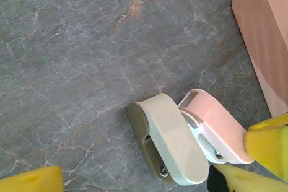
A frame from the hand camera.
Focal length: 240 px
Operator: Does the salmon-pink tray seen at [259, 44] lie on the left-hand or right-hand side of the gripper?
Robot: right
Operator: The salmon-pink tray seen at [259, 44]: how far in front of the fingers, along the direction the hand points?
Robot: 15.7 centimetres
